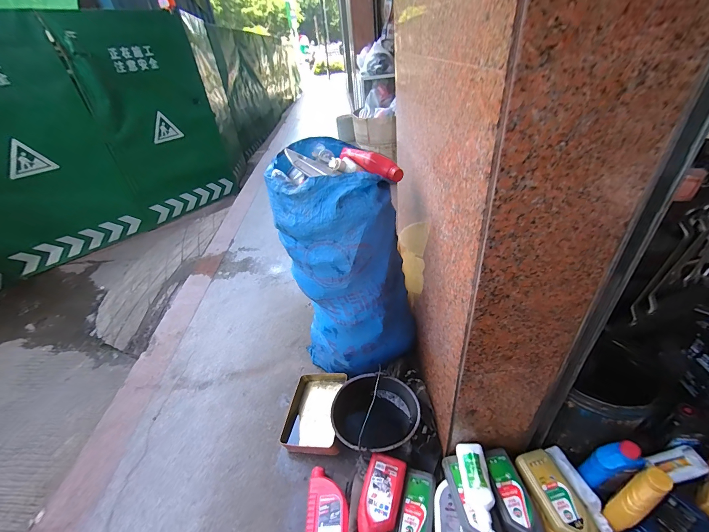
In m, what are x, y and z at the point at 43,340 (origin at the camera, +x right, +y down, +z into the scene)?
(-2.070, 0.494, 2.090)

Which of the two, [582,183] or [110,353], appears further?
[110,353]

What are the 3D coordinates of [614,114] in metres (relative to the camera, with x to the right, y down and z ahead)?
(0.333, -0.195, 0.403)

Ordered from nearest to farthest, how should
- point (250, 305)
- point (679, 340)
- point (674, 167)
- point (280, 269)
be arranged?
point (674, 167) < point (679, 340) < point (250, 305) < point (280, 269)

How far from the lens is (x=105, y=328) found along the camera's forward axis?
203.1 cm

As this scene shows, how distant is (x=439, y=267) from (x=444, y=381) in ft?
1.088

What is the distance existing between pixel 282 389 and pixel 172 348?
0.674m

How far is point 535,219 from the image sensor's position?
0.490 m

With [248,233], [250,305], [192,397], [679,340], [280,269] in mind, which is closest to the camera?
[679,340]

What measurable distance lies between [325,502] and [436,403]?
0.443 meters

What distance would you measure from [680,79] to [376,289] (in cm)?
76.1

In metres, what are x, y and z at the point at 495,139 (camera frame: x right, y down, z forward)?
(0.192, -0.172, 0.426)

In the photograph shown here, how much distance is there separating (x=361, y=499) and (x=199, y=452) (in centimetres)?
63.5

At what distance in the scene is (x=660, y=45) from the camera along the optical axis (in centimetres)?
36.1

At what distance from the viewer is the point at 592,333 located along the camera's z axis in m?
0.661

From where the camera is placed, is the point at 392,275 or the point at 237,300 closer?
the point at 392,275

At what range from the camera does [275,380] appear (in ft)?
4.413

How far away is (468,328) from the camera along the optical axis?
63.7cm

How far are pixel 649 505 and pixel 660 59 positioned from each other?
3.138ft

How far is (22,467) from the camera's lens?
1392 mm

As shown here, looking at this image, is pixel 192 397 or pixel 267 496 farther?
pixel 192 397

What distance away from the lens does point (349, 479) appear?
101.5 cm

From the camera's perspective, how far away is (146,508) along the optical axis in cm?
101.7
